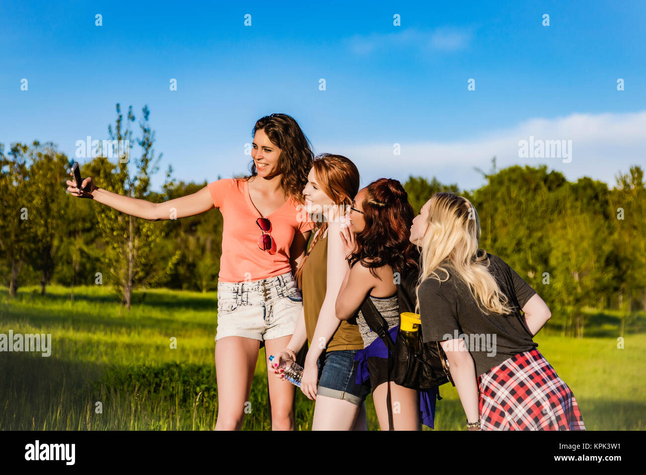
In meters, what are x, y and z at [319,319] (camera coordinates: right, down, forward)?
(-0.02, 0.46, 2.93)

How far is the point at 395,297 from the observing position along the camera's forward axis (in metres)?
2.89

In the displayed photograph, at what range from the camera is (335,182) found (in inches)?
122

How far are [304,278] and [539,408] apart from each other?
1.46 m

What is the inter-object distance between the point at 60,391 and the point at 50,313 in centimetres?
1067

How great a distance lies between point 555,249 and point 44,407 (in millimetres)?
18618

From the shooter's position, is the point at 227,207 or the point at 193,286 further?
the point at 193,286

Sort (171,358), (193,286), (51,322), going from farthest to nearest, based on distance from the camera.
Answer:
1. (193,286)
2. (51,322)
3. (171,358)

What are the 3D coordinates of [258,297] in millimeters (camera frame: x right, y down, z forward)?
(-423, 394, 3432)

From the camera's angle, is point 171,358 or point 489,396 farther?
point 171,358

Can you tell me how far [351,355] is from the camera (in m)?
2.90

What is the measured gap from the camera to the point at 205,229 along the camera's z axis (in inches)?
1073

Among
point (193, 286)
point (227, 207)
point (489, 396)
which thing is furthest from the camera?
point (193, 286)

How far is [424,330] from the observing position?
257cm

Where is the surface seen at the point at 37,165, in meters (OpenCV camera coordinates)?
(-10.37, -2.60, 19.08)

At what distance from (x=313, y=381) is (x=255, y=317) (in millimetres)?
687

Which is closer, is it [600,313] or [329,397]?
[329,397]

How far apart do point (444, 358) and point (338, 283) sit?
69 cm

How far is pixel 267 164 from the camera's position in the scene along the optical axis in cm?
360

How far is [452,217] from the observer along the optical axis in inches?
105

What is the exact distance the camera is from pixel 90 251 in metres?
20.8

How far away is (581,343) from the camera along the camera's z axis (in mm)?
20453
